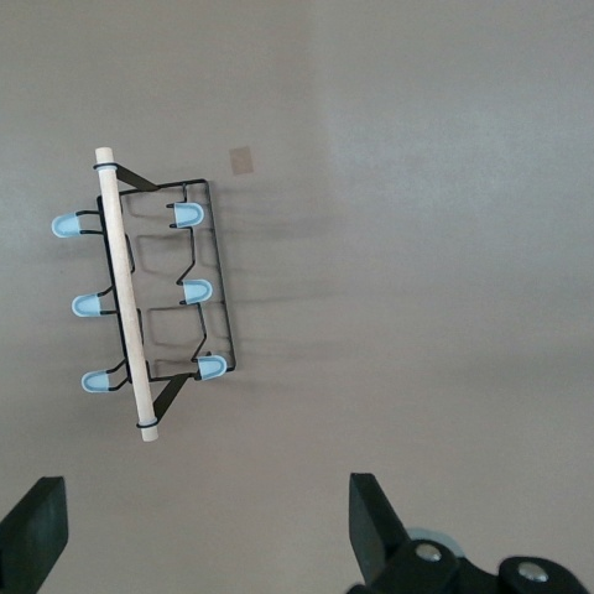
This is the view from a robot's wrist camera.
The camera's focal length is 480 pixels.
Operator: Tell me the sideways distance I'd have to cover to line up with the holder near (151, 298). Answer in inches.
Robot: 3.8in to the left
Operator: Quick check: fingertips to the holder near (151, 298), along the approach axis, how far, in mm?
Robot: ~416mm
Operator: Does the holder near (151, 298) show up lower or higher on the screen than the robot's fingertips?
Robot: higher
